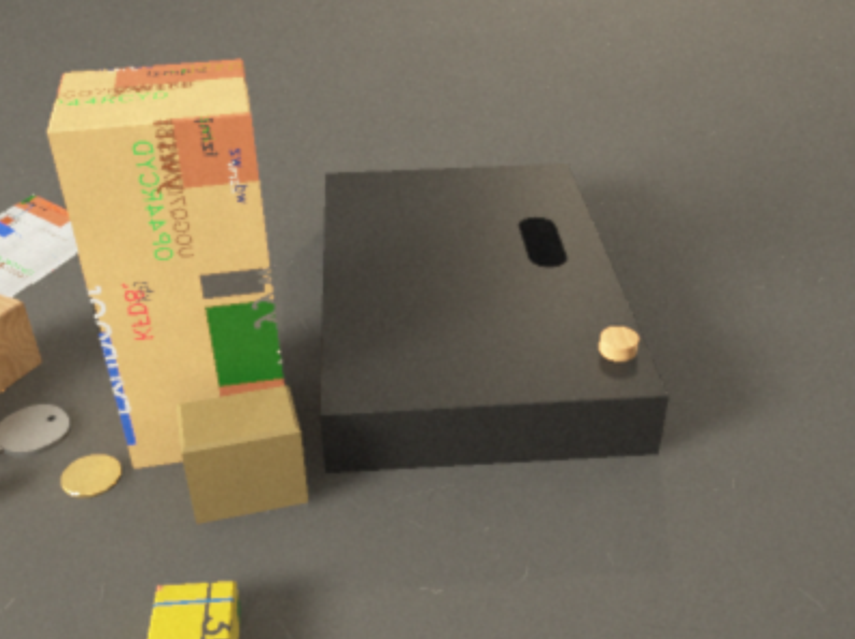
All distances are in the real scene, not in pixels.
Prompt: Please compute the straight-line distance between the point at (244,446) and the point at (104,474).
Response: 0.072 m

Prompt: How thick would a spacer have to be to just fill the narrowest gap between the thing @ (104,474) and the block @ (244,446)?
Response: 0.027 m

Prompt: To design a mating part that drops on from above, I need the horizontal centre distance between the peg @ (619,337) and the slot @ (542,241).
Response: 0.089 m

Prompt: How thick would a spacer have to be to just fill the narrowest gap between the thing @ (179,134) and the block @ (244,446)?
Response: 0.006 m

